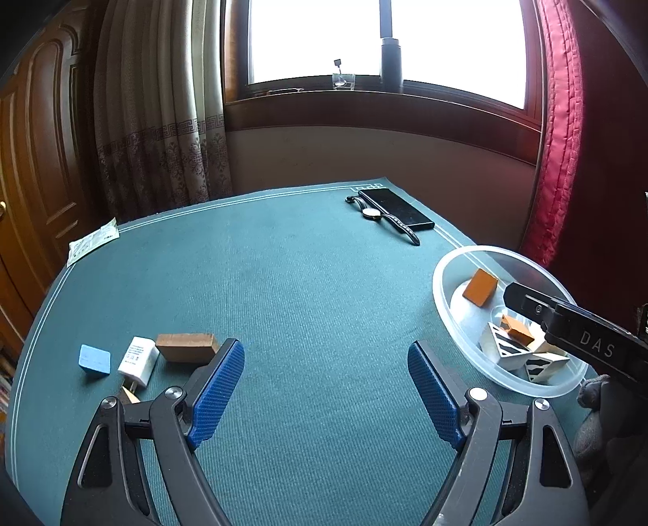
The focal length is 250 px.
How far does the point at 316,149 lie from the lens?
2.317 feet

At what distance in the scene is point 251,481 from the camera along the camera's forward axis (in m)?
0.12

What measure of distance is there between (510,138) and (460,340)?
0.67 metres

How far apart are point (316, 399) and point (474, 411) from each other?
14.0 centimetres

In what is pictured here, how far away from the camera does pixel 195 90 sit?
0.58 meters

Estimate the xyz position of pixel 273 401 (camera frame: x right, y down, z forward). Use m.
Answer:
(-0.041, 0.101, 0.177)

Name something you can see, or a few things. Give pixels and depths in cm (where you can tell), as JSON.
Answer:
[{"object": "brown wooden rectangular block", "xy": [185, 347], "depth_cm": 18.3}, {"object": "green felt table", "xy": [308, 283], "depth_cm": 28.6}, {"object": "small light-blue rectangular block", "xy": [94, 360]}, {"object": "white plastic plug-in charger", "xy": [139, 360], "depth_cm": 16.9}]

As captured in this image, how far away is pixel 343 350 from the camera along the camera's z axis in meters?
0.22

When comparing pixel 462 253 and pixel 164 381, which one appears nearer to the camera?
pixel 164 381

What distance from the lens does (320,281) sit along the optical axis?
0.29 m

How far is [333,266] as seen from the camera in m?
0.31

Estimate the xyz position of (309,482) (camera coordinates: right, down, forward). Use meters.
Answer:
(-0.010, 0.143, 0.127)

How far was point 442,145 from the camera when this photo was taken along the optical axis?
22.72 inches

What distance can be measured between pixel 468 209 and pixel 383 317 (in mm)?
607

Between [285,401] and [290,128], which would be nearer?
[285,401]

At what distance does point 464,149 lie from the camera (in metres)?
0.56

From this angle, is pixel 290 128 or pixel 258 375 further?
pixel 290 128

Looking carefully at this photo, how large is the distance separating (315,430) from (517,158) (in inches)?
31.55
